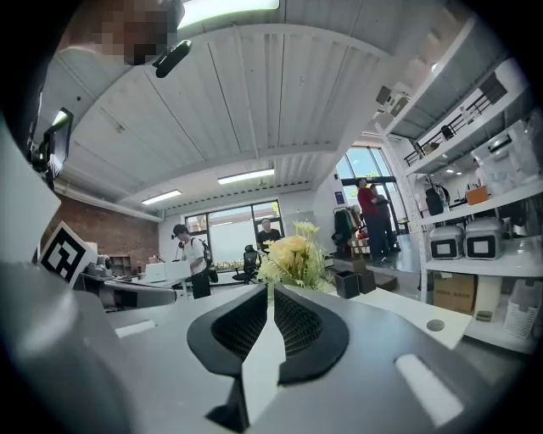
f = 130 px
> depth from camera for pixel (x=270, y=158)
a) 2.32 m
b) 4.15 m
a)
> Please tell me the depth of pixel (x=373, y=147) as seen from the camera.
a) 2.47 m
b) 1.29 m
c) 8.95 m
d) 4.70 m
d)
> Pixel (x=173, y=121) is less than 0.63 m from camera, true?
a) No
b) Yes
a)
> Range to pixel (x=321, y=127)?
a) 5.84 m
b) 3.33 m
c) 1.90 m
c)
